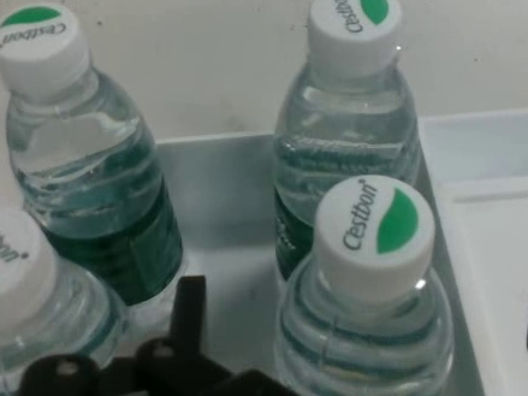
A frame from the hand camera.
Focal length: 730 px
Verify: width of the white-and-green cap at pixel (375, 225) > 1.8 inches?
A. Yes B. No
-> B.
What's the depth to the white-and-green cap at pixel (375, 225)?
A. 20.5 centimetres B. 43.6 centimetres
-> A.
